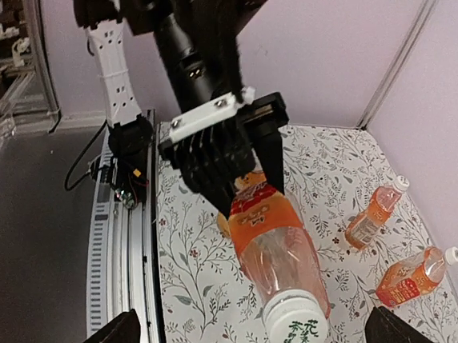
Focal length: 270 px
Q1. To reach the orange-labelled bottle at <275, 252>, which vertical direction in the picture must the white cap at <295, 321> travel? Format: JSON
A1. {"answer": "up"}

Q2. Is 3 cm of forward travel enough to carry the fingertips beyond the point where they line up with the white cap at <295, 321>? Format: JSON
A2. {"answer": true}

Q3. Would moving the gripper to the right take it toward the orange-labelled bottle? Format: JSON
A3. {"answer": true}

Q4. As seen in the picture, which way should the gripper move horizontally to close the gap between itself and the white cap at <295, 321>? Format: JSON
A4. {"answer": "right"}

Q5. Would going 4 cm forward take the gripper's fingertips beyond the orange-labelled bottle? Format: JSON
A5. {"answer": false}

